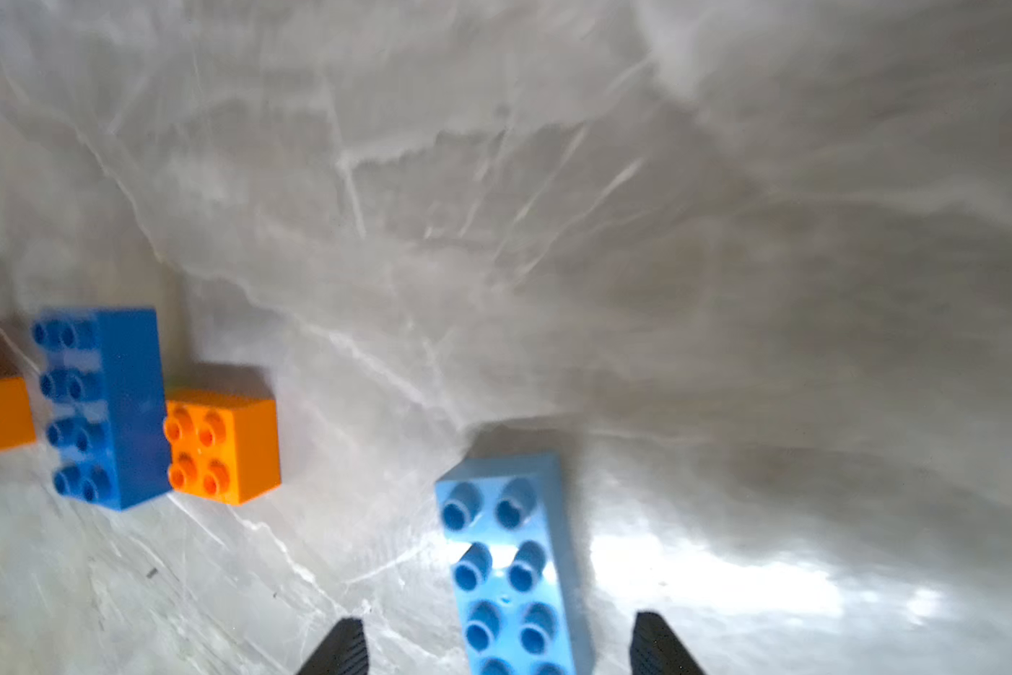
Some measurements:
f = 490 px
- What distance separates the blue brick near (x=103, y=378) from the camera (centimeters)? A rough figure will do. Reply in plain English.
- The z-distance from the camera to the blue brick near (x=103, y=378) is 16 centimetres.
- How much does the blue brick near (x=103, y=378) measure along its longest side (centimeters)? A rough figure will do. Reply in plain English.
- The span of the blue brick near (x=103, y=378) along its longest direction is 6 centimetres.
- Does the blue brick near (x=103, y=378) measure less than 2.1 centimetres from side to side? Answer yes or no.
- no
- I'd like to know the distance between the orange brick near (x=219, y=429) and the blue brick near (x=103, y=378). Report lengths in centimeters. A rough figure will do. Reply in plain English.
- The actual distance between the orange brick near (x=219, y=429) and the blue brick near (x=103, y=378) is close to 4 centimetres.
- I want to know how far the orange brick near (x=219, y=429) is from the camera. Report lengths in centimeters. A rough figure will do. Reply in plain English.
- The z-distance from the camera to the orange brick near (x=219, y=429) is 16 centimetres.
